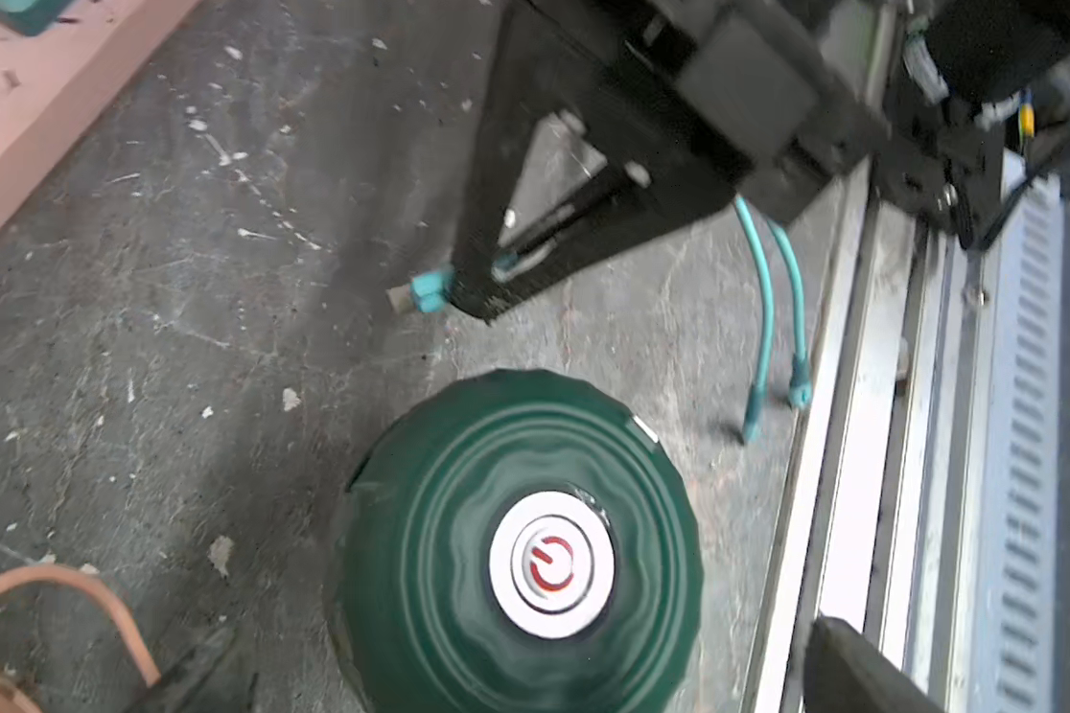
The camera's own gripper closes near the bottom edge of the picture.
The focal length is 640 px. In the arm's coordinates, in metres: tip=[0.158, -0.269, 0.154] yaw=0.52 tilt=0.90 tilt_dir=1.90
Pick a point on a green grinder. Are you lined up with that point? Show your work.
Green grinder: pixel (516, 580)
Going straight down, the gripper lands at: (495, 653)
Offset right in the picture ≈ 0.003 m
Offset up in the picture ≈ 0.012 m
Picture right, in the arm's axes = (cos(yaw), sin(yaw)) = (cos(0.52), sin(0.52)) = (0.868, 0.497)
Picture up, in the arm's axes = (-sin(yaw), cos(yaw)) = (-0.497, 0.868)
Move = offset right * picture right + offset up * picture up = 0.003 * (0.868, 0.497) + 0.012 * (-0.497, 0.868) = (-0.003, 0.012) m
Goal = tip + move = (0.158, -0.269) + (-0.003, 0.012) = (0.155, -0.257) m
Distance to move = sqrt((-0.003)^2 + 0.012^2) = 0.012 m
Lined up (within 0.02 m)? 0.012 < 0.02, so yes
